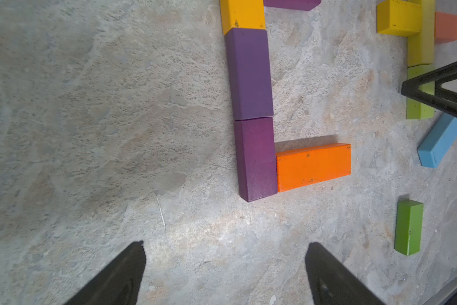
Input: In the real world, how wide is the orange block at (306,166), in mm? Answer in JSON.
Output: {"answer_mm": 30}
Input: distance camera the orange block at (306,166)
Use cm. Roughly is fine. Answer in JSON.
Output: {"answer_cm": 17}
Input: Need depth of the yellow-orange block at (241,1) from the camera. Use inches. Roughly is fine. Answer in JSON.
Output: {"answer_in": 5}
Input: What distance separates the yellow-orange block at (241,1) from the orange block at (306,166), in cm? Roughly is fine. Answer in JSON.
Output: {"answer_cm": 13}
